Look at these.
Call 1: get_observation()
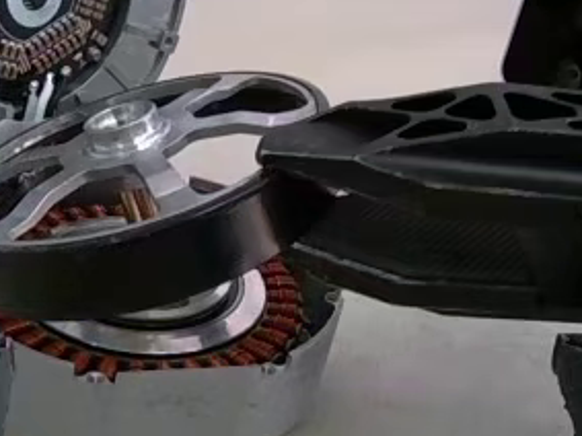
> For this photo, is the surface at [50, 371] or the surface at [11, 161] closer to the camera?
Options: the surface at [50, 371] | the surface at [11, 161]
the surface at [50, 371]
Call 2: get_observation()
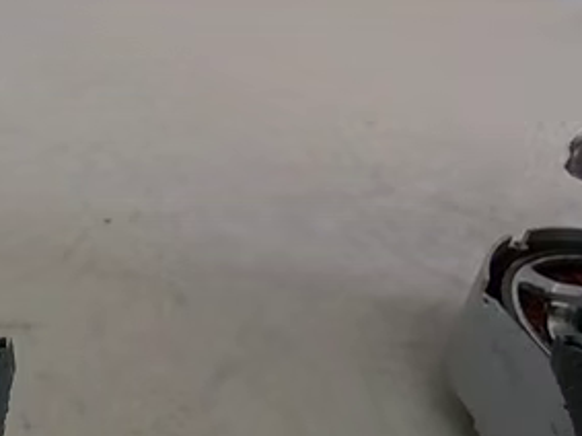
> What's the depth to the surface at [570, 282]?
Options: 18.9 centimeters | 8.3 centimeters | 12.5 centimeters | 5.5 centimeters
18.9 centimeters
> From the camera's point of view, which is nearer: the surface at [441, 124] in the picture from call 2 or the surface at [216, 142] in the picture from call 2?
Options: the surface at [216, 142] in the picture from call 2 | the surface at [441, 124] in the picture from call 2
the surface at [216, 142] in the picture from call 2
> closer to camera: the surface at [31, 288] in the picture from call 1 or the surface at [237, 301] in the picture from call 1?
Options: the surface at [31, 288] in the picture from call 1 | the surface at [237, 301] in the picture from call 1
the surface at [31, 288] in the picture from call 1
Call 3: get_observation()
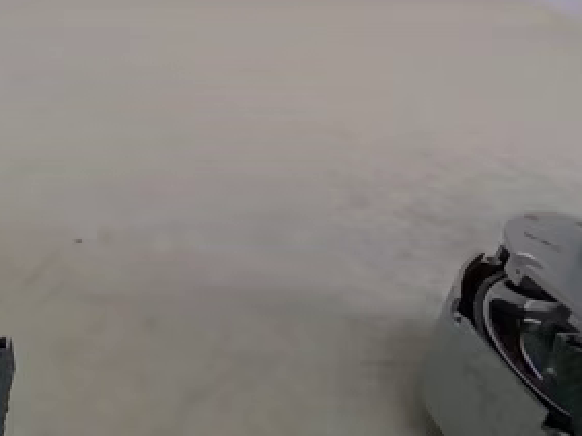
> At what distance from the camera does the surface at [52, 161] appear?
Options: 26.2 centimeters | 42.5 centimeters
26.2 centimeters
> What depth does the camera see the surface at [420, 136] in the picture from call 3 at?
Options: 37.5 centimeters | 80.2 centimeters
37.5 centimeters
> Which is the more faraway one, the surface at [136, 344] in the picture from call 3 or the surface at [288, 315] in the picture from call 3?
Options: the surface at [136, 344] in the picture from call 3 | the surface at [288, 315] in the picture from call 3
the surface at [288, 315] in the picture from call 3
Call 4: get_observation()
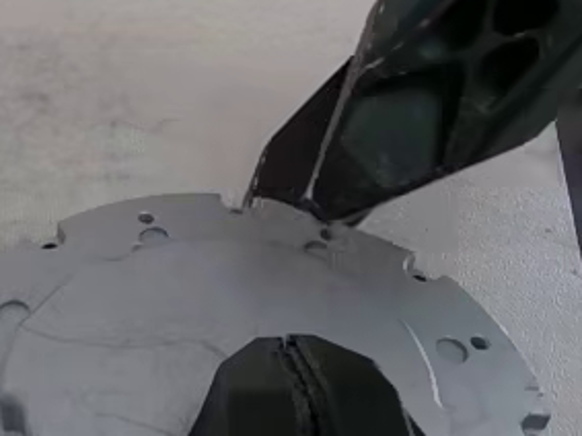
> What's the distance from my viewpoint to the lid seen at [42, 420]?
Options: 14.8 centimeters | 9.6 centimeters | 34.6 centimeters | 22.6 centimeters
9.6 centimeters
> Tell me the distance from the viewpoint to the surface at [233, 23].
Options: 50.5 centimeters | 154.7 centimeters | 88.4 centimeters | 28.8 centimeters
28.8 centimeters
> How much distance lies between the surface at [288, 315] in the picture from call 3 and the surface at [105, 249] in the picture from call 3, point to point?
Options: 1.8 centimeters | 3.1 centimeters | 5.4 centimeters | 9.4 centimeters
5.4 centimeters
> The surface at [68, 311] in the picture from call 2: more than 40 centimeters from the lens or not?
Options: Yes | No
No
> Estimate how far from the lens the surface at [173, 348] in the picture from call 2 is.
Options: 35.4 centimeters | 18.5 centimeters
18.5 centimeters
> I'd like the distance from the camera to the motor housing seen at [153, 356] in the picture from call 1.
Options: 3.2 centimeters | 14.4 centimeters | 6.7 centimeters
14.4 centimeters
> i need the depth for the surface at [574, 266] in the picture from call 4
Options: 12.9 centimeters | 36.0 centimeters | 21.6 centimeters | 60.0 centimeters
21.6 centimeters
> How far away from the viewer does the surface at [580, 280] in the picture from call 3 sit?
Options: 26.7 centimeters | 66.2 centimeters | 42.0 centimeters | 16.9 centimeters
16.9 centimeters
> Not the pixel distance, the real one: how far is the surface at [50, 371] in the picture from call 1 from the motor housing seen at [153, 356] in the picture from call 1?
1.9 centimeters
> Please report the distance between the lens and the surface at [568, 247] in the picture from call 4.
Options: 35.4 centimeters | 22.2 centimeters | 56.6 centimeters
22.2 centimeters
